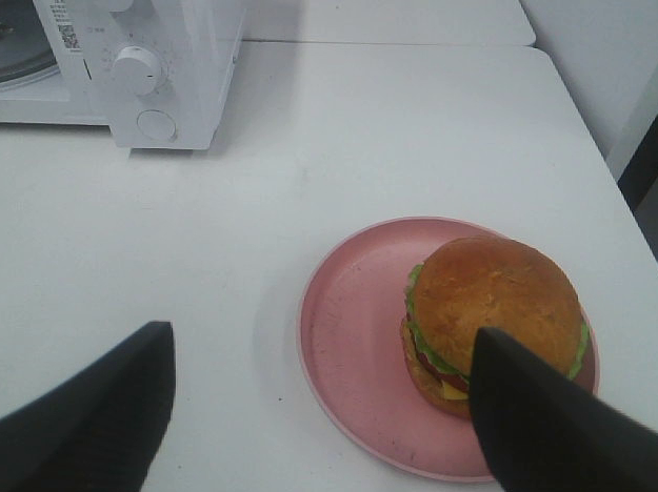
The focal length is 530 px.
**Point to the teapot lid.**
I'd need a view that shows the teapot lid, and this one doesn't.

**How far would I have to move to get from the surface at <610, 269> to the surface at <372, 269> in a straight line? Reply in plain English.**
Just about 7.9 inches.

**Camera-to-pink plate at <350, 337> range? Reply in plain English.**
Roughly 15.4 inches.

